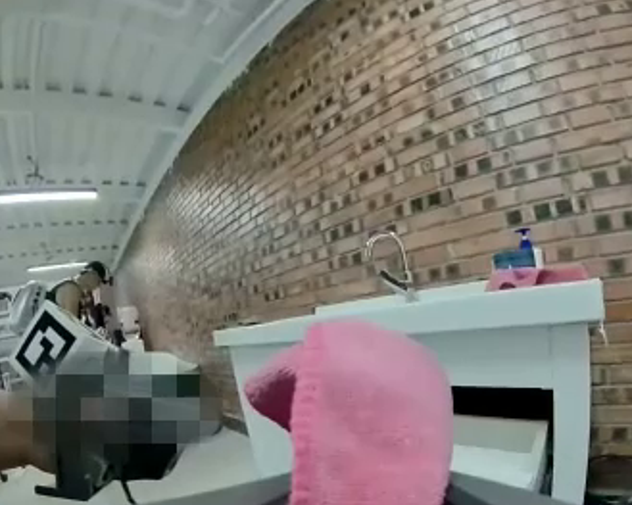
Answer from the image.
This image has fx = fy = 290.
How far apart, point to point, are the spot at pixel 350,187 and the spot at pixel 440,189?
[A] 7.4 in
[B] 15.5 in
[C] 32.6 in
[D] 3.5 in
B
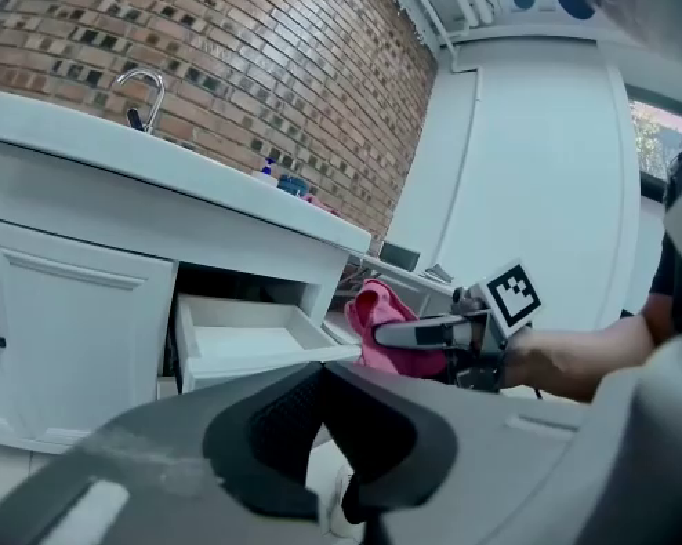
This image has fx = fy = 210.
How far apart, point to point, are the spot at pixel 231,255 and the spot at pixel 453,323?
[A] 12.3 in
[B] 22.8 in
A
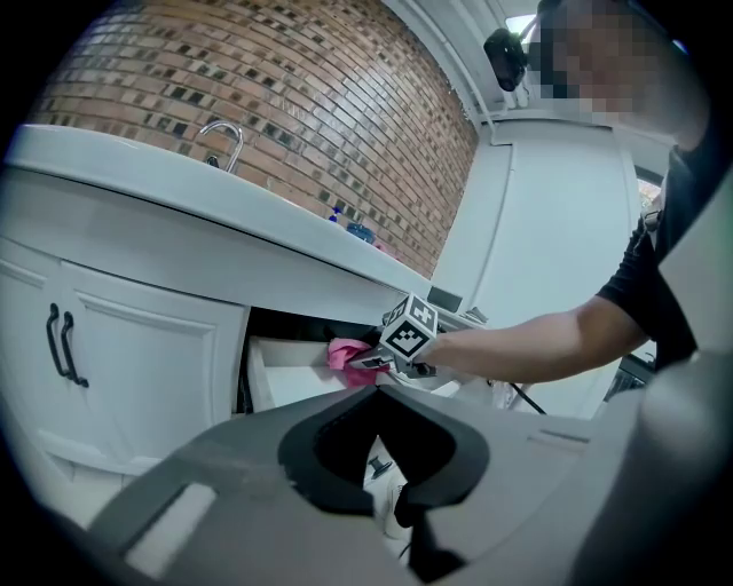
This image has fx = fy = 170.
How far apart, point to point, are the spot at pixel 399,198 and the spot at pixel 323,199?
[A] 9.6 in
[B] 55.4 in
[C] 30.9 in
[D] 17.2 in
D
